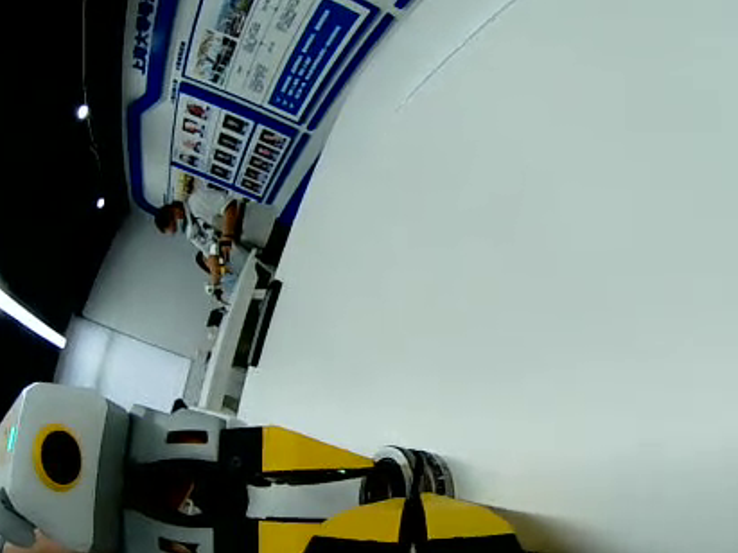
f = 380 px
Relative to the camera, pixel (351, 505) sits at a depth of 7.1 in.
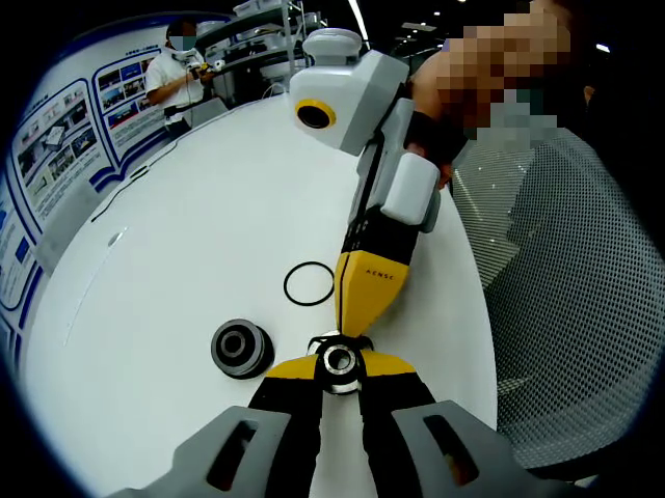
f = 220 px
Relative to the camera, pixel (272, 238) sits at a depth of 8.7 in.
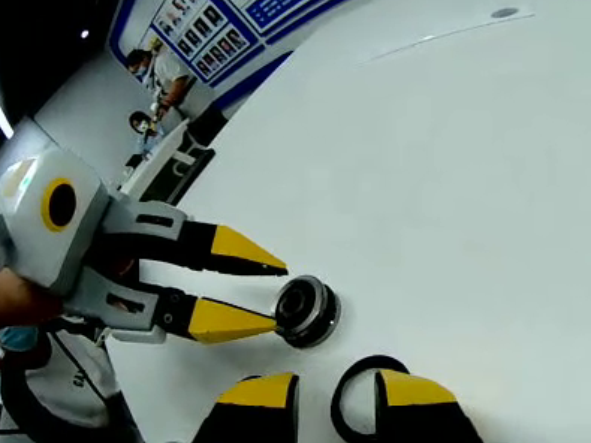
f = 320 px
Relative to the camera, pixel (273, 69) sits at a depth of 111.0 in.
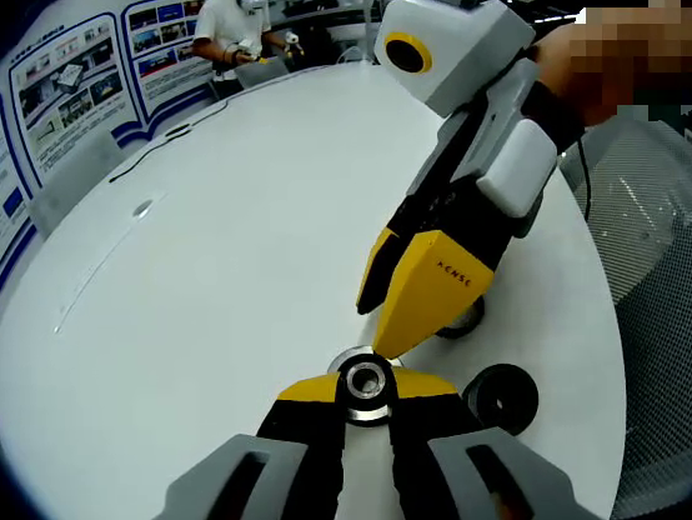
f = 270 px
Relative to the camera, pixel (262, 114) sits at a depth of 22.1 in.
